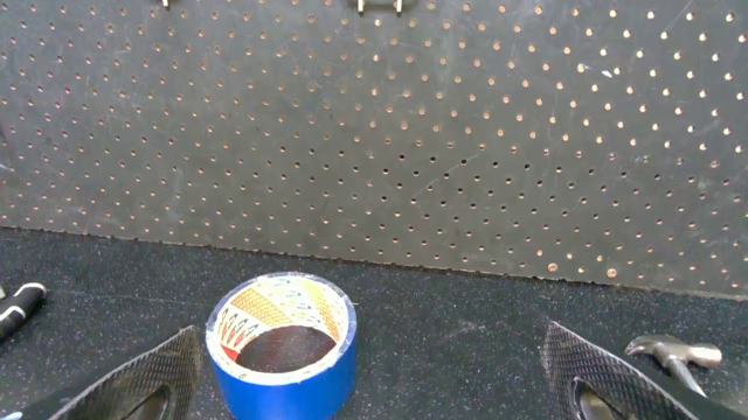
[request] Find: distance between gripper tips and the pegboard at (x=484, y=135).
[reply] approximately 24.0 centimetres
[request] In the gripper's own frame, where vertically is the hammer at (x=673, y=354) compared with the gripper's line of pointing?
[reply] down 13.5 centimetres
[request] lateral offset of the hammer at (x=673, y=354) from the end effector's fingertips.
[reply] right 20.5 centimetres
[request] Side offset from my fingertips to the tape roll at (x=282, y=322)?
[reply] left 7.1 centimetres
